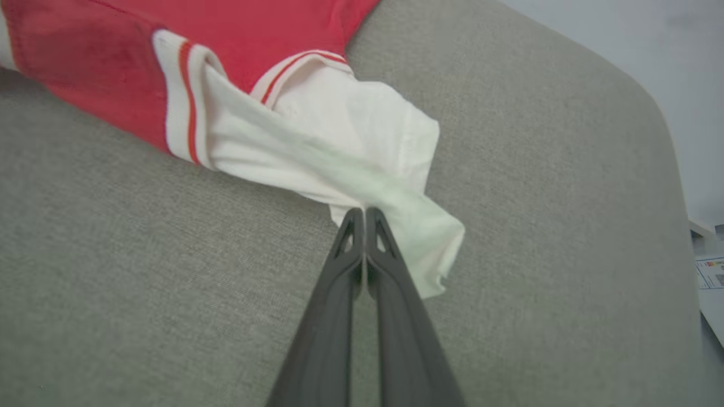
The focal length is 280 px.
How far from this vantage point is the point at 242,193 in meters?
0.147

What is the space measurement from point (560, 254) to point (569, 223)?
0.027 metres

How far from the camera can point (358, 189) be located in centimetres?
12.4

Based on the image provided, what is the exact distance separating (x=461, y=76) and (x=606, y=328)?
202 millimetres

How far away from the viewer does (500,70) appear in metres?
0.236

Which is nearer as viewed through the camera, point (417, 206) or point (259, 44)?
point (417, 206)

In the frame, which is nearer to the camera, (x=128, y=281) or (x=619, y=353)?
(x=128, y=281)

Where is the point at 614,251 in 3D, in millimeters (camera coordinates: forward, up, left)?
(192, -37, -184)

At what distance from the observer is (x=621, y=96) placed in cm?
28.6

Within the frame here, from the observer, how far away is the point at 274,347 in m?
0.131

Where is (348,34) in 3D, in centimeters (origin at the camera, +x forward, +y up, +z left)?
(20.0, 12.2, 0.9)

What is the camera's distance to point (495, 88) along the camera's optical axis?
22.4 centimetres

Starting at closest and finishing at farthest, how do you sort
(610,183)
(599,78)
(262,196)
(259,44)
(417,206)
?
(417,206) < (262,196) < (259,44) < (610,183) < (599,78)

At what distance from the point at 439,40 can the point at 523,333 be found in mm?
225

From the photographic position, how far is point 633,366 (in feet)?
0.539

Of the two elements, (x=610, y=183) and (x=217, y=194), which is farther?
(x=610, y=183)

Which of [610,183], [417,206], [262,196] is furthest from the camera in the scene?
[610,183]

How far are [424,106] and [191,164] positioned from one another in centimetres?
15.2

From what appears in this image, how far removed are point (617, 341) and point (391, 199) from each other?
18.1 centimetres

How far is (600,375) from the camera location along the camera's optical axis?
0.157 metres

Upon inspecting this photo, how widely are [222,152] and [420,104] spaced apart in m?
0.133

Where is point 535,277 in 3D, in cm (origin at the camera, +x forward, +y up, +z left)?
(16.9, -4.8, -10.9)

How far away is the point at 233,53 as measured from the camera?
0.172 metres
